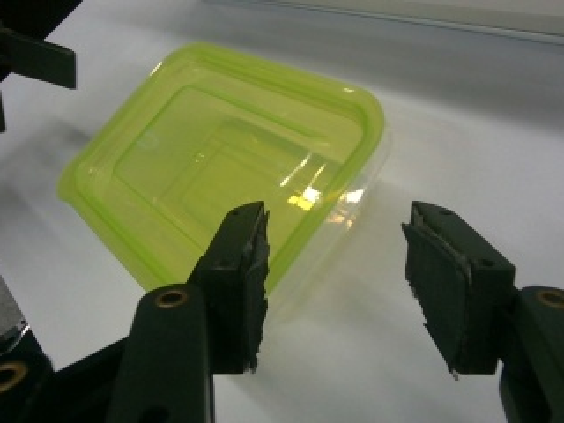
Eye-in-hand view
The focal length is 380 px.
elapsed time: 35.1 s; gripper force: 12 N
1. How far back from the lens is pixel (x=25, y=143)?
Close to 14.0 in.
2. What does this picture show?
A clear plastic container with a translucent yellow-green lid sits on a white surface, with the dark jaws of a gripper in the foreground.
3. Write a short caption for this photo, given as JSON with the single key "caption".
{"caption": "A clear plastic container with a translucent green lid on a white table, seen past a robot's gripper"}
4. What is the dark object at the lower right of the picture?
It is one of the gripper's jaws, with a worn, rough inner pad.
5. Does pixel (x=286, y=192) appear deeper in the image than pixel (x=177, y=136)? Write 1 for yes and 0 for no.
0
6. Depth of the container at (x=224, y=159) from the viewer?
9.0 in or so.
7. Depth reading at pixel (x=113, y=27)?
It's 15.6 in away.
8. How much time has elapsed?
35.1 s
